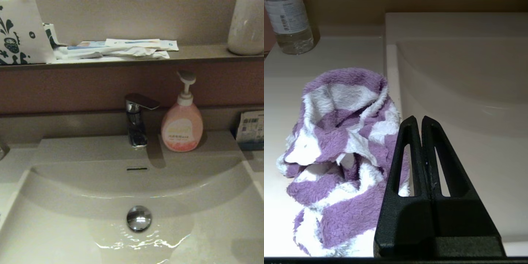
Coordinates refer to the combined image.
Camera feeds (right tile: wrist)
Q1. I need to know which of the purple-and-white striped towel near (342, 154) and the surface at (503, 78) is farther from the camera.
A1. The surface at (503, 78).

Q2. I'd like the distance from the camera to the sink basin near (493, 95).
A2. Around 43.8 cm.

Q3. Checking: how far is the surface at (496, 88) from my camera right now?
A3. Around 43.8 cm.

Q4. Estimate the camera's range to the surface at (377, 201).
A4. Around 16.6 cm.

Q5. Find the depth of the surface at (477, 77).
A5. Around 43.6 cm.

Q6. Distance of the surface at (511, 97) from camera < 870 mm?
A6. Yep.

